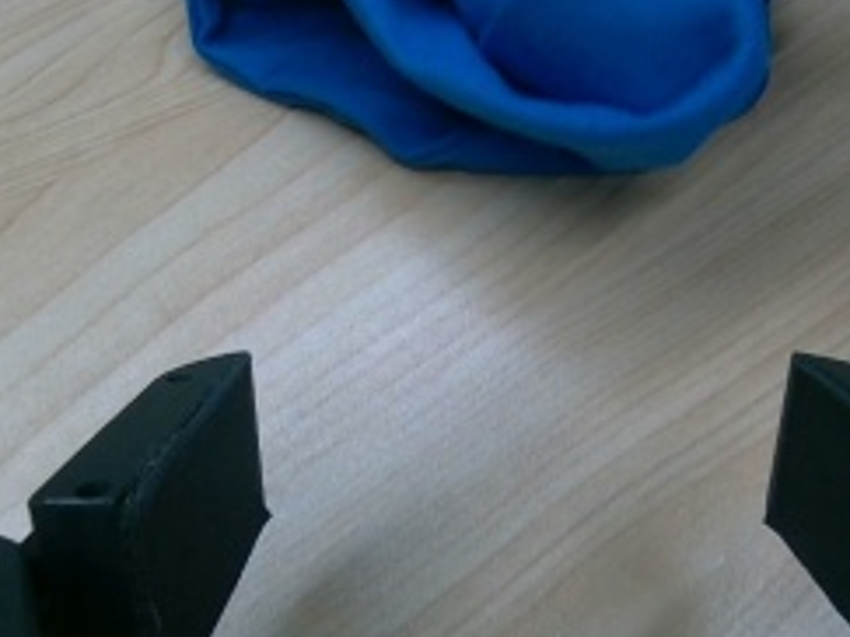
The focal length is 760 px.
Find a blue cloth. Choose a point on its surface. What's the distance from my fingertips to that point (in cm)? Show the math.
Where the fingertips would meet: at (526, 412), depth ≈ 11.2 cm
Blue cloth: at (515, 75), depth ≈ 14.3 cm
Ahead = object depth − fingertip depth = 14.3 − 11.2 = 3.1 cm
Right of the fingertips ≈ 0.1 cm
Down from the fingertips ≈ -6.3 cm
Distance = √(ahead² + right² + down²) = √(3.1² + 0.1² + (-6.3)²) = 7.0 cm
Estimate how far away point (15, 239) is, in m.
0.14
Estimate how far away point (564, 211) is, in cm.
15.1
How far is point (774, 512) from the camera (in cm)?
9.2
